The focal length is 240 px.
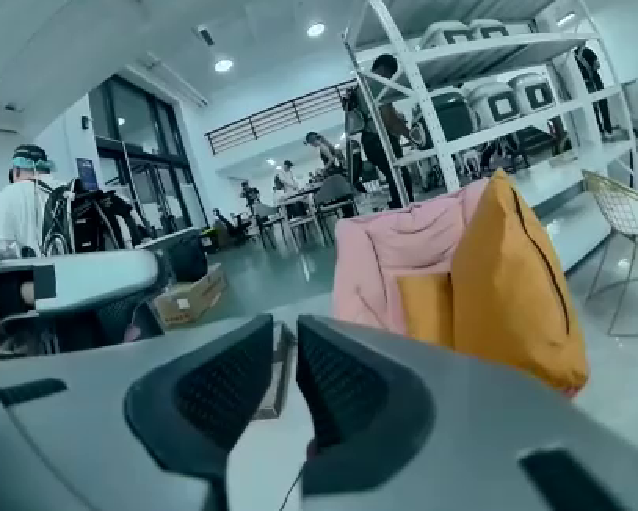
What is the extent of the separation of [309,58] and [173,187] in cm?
494.0

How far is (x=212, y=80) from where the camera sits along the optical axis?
479.8 centimetres

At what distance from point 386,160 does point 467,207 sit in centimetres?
121.2

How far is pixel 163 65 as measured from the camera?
11.167 feet

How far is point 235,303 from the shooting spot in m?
2.062

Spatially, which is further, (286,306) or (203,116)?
(203,116)

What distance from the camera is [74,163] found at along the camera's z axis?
5.944 feet

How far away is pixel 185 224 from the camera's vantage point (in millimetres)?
4829

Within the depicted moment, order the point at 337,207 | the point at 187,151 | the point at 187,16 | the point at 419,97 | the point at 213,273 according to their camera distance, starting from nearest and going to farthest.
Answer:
the point at 419,97 → the point at 187,16 → the point at 213,273 → the point at 337,207 → the point at 187,151

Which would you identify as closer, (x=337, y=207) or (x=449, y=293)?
(x=449, y=293)

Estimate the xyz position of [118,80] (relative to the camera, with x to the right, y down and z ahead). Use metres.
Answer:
(-4.026, -3.364, 2.857)

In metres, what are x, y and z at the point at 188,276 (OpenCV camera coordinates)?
(-1.278, 0.253, 2.164)

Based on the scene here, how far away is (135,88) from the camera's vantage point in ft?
11.192

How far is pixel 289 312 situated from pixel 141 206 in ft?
12.024

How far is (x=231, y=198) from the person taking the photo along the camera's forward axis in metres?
5.590

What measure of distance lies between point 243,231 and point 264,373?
553.1 cm

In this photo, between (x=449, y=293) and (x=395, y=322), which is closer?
(x=449, y=293)

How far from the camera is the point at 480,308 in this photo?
0.529 m

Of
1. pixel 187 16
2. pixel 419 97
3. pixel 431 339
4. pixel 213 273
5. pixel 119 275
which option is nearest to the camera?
pixel 119 275

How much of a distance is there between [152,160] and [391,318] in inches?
204.93

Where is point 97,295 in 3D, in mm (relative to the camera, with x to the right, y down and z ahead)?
(-114, 28, 95)

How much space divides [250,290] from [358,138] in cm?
174.9

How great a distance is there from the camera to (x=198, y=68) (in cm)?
424.0
